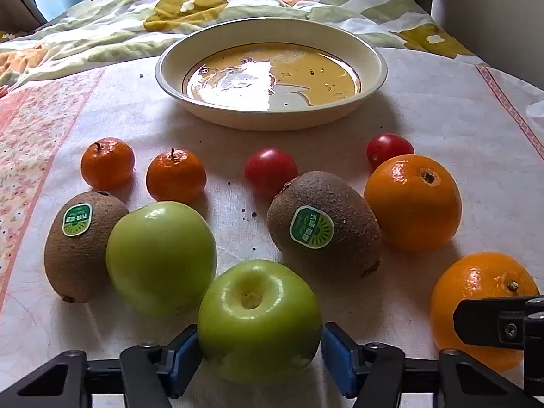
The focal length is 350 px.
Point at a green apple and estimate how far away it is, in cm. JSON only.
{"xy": [259, 325], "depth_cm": 12.1}
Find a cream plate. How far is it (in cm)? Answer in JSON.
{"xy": [251, 73], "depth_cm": 29.3}
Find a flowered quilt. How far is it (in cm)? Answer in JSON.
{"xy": [118, 27], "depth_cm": 80.2}
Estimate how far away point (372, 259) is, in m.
0.165
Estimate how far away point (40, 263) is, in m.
0.195
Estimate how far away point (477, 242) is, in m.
0.195
